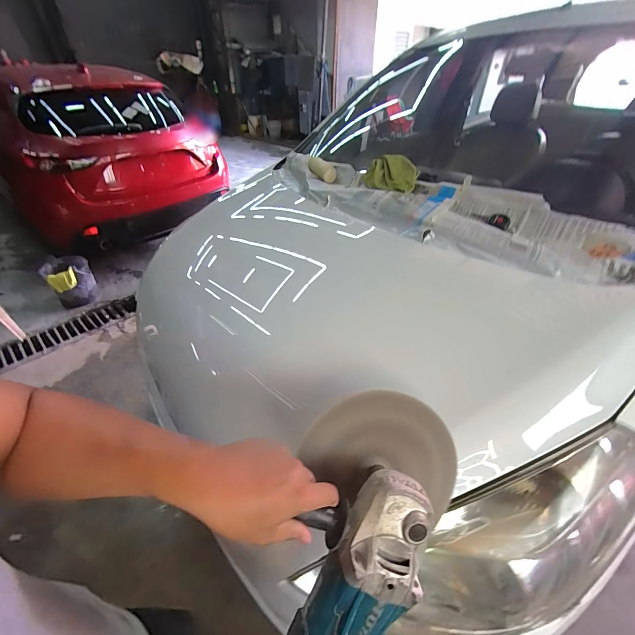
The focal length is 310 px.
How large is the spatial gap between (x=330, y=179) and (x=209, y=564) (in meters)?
1.551

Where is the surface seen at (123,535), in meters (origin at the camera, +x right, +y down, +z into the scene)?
(-0.783, 0.879, 1.255)

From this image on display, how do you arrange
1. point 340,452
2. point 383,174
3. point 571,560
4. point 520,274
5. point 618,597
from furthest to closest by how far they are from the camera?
point 618,597
point 383,174
point 520,274
point 571,560
point 340,452

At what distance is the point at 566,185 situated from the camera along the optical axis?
103.7 centimetres

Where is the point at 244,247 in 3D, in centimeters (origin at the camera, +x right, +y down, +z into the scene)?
(-45.7, -43.7, 193.7)

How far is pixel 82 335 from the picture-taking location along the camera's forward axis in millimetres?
2323

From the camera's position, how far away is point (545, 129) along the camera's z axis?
203.0 cm

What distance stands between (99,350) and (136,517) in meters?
1.248

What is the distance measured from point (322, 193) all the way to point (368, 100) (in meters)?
1.125

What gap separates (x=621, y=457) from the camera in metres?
0.501

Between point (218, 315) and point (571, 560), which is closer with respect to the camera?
point (571, 560)

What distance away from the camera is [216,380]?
1543 mm

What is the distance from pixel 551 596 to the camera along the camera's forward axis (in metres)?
0.477

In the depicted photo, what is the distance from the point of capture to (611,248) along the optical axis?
67.8 cm

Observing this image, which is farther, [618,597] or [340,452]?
[618,597]

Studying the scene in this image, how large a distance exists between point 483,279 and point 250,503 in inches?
27.33

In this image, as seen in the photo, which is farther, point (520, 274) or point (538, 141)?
point (538, 141)

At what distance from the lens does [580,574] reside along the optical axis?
1.568 ft

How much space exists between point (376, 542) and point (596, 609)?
139.8 cm

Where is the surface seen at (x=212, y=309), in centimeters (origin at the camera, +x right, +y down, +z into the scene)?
(-53.3, -3.9, 158.3)

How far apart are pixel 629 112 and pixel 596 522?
2120 millimetres

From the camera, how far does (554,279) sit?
65.0 cm

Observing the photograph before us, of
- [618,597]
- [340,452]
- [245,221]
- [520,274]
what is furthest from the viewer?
[245,221]
